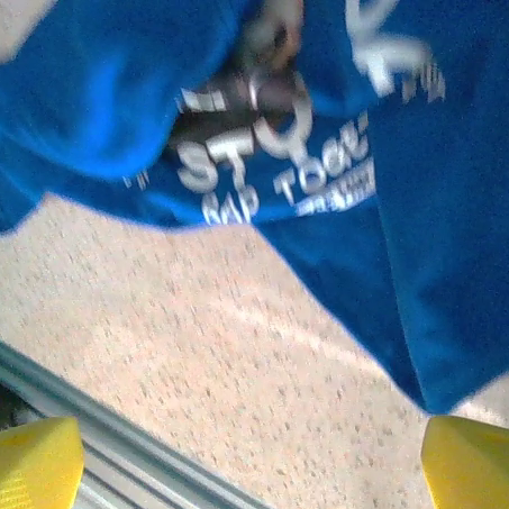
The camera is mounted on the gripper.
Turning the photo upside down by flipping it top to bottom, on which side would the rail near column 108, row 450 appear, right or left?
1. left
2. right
1
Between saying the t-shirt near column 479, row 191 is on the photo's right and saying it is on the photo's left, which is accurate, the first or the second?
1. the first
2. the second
1
